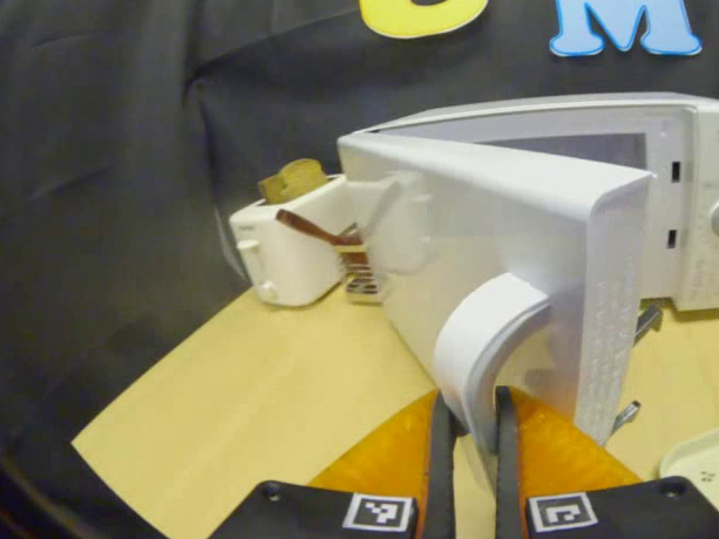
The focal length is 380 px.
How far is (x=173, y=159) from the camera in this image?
0.914 m

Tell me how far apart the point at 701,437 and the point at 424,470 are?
0.958 ft

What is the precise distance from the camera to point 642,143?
0.857ft

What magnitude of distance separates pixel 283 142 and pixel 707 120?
0.939 meters

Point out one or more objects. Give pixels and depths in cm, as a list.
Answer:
- microwave door [534, 274]: 11.4 cm
- white toaster [287, 248]: 57.7 cm
- wooden table [287, 377]: 46.4 cm

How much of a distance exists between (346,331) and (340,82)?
67.0 centimetres

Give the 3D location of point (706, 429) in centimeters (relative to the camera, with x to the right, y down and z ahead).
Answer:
(27.6, 17.7, 18.9)

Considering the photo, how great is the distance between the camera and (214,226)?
105.5 centimetres

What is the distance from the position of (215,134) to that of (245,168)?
158 millimetres

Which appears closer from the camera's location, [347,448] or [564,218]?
[564,218]

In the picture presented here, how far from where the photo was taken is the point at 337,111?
0.857m

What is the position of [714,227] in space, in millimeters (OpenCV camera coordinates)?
(344, -39, 242)

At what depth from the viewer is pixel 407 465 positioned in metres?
0.094

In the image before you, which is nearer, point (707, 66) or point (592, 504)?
point (592, 504)

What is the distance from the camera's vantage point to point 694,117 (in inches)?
8.15

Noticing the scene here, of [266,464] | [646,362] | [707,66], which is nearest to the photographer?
[646,362]

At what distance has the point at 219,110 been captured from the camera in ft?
3.107

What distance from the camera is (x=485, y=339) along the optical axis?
11.1cm
